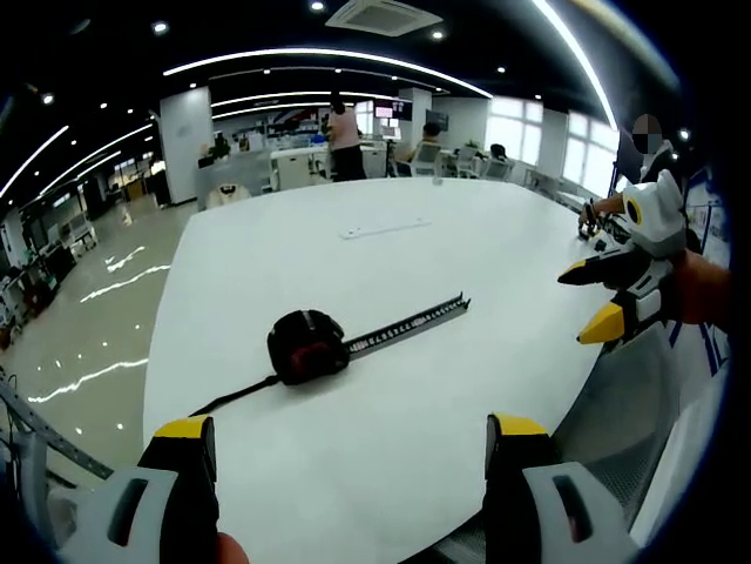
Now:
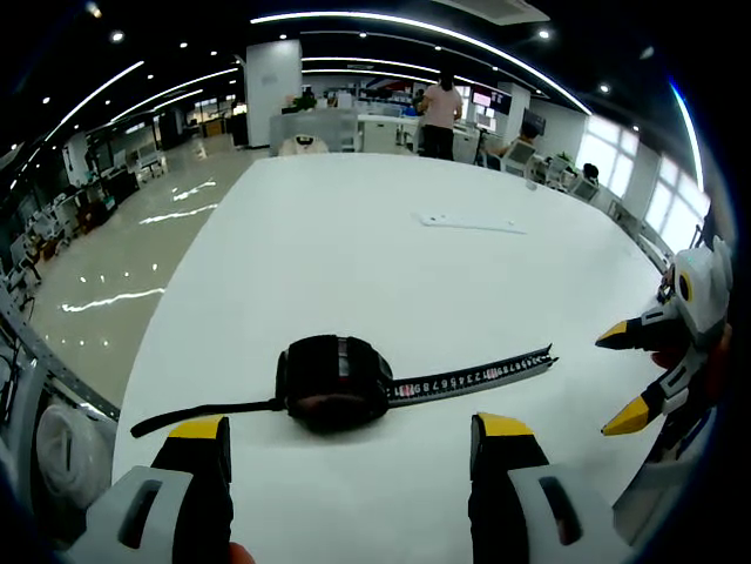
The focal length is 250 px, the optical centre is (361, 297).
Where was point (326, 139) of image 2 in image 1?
[246, 183]
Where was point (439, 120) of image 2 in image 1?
[346, 142]
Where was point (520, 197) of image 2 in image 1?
[428, 195]
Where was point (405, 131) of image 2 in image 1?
[316, 159]
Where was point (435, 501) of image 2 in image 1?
[408, 415]
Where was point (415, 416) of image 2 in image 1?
[369, 362]
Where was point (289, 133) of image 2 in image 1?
[211, 184]
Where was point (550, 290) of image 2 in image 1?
[460, 259]
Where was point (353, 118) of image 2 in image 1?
[266, 157]
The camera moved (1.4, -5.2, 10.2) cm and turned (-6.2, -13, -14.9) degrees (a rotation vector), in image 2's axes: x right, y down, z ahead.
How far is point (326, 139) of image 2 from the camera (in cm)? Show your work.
Same point in image 1: (246, 183)
Lens distortion: too large to triangulate
Depth ≈ 136.9 cm
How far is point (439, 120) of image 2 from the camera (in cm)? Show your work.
Same point in image 1: (346, 142)
Lens distortion: too large to triangulate
Depth ≈ 233.7 cm
